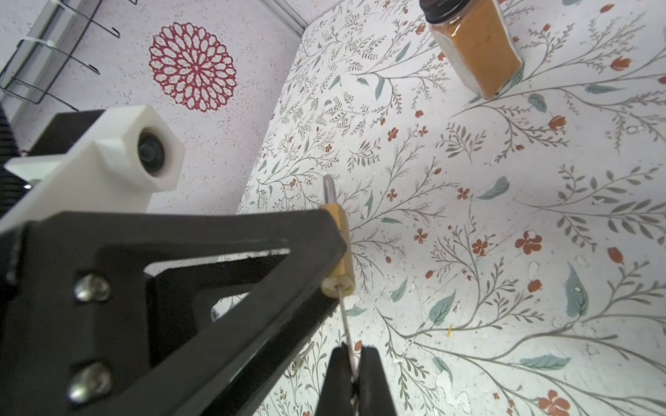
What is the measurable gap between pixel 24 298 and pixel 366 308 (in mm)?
258

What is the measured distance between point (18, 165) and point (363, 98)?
1.222ft

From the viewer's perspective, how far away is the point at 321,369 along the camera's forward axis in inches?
12.33

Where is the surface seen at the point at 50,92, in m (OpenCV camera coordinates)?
(-0.467, -0.181, 0.514)

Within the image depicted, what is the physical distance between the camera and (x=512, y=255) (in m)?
0.207

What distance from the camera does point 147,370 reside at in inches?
3.10

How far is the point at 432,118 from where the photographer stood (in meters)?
0.309

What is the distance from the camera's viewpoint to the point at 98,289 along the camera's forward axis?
0.076 m

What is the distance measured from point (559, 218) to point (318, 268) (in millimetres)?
198

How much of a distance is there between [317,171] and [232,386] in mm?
369

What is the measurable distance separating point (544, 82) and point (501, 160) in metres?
0.071

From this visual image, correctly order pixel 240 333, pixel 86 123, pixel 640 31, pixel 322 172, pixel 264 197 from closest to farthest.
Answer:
pixel 240 333 < pixel 86 123 < pixel 640 31 < pixel 322 172 < pixel 264 197

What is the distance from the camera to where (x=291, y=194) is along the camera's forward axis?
488mm

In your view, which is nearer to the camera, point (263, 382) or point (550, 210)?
point (263, 382)

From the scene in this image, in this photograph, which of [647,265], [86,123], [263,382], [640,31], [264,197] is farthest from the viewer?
[264,197]

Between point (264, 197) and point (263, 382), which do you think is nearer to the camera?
point (263, 382)

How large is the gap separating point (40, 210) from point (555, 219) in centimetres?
27.3

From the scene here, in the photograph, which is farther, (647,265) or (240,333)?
(647,265)

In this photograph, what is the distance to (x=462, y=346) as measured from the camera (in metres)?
0.214

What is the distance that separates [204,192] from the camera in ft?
2.219

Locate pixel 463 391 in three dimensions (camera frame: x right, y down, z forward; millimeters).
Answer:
(96, 125, 205)

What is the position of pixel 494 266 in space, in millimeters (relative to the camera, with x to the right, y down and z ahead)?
(127, 43, 215)

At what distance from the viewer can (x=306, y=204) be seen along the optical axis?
0.441 metres
